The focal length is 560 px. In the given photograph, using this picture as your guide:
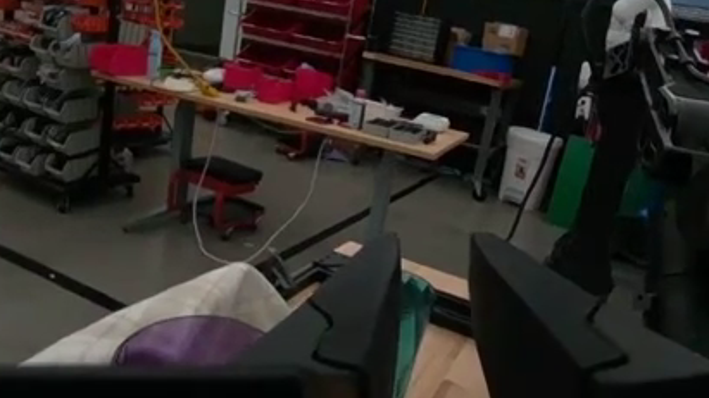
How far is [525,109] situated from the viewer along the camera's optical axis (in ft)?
15.818

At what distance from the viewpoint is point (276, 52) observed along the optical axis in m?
5.309

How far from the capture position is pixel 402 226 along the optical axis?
3768 mm

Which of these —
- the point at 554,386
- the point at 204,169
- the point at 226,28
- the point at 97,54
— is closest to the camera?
the point at 554,386

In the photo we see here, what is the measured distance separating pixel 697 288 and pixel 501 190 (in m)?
4.587

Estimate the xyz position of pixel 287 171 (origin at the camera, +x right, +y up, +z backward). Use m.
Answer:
(-0.535, 0.227, -4.558)

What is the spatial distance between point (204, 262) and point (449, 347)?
89.64 inches

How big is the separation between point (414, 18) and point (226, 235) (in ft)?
9.113

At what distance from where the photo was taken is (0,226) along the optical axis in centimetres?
286.7

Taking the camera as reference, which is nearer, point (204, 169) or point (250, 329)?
point (250, 329)

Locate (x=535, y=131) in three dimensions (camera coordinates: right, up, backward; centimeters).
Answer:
(155.3, 57.6, -466.3)

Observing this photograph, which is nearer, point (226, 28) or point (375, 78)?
point (375, 78)

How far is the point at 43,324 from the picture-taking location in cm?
217.3

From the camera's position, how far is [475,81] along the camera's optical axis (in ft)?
14.973

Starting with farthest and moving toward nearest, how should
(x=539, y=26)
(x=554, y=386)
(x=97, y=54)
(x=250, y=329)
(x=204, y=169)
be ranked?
(x=539, y=26) → (x=204, y=169) → (x=97, y=54) → (x=250, y=329) → (x=554, y=386)

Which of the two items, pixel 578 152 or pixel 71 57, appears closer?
pixel 71 57

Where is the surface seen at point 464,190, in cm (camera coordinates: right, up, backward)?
(99.1, 7.9, -494.3)

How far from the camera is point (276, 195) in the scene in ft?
13.009

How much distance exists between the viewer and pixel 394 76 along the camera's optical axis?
5.036 m

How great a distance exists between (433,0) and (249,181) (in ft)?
9.275

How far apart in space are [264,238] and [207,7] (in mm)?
3504

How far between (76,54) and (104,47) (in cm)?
15.0

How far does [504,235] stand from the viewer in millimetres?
3965
